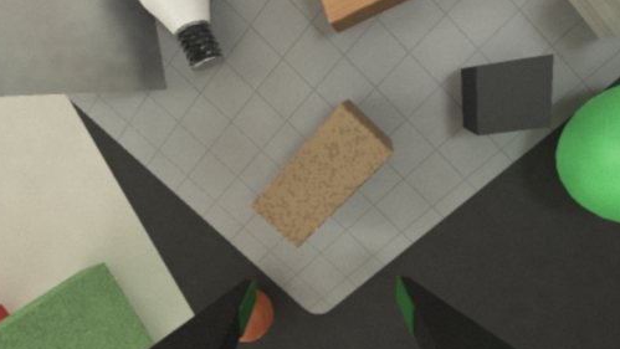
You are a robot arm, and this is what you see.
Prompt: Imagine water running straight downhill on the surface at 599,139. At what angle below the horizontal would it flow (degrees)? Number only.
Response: 63

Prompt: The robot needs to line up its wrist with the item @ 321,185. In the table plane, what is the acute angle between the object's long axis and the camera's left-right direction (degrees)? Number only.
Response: 49

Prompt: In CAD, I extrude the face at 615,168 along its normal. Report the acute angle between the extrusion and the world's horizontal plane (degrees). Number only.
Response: 40

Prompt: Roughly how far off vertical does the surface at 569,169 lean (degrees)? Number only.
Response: 7

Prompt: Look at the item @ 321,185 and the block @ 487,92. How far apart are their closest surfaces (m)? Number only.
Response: 0.035

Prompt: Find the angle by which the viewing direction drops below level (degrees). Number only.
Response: 71

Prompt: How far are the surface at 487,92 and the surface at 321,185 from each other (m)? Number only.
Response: 0.077

